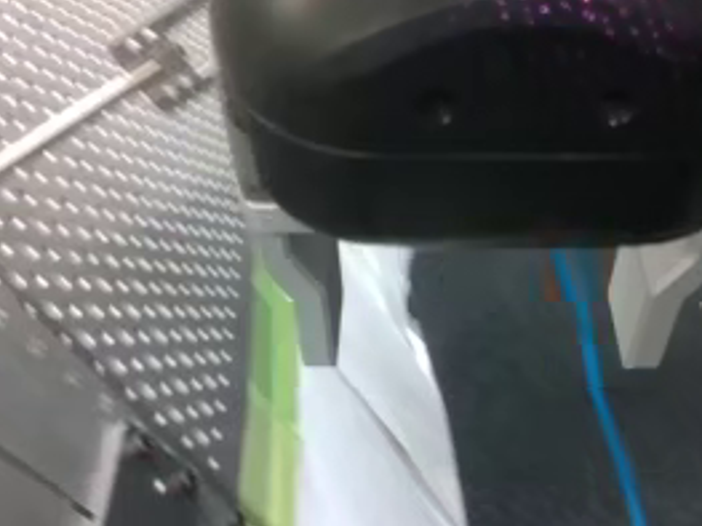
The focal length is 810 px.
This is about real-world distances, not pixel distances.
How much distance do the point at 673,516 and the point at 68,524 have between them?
550 mm

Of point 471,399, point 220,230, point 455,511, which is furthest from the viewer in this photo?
point 471,399

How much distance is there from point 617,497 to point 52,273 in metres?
0.560

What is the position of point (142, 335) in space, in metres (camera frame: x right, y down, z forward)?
(-0.105, 0.037, 0.421)

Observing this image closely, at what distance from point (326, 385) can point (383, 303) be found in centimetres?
30.6

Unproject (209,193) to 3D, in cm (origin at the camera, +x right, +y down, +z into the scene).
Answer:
(-9.7, -4.8, 57.7)

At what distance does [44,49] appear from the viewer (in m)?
0.473

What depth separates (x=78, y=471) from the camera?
333mm

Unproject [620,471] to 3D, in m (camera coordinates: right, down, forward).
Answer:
(0.252, 0.195, 0.733)

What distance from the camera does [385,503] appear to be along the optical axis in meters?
0.599

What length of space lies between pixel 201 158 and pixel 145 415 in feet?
0.822

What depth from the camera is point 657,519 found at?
688 millimetres

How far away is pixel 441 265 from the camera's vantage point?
1.033 metres

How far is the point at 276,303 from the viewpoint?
1.924 feet

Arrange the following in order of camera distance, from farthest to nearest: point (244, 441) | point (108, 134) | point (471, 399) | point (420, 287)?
point (420, 287)
point (471, 399)
point (108, 134)
point (244, 441)

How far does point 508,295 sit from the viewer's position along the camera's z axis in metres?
0.962

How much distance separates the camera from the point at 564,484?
2.515ft

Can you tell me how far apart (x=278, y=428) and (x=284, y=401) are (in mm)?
29

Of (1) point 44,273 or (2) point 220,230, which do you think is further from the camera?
(2) point 220,230

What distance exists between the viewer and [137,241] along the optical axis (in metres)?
0.461

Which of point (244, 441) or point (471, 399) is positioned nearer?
point (244, 441)
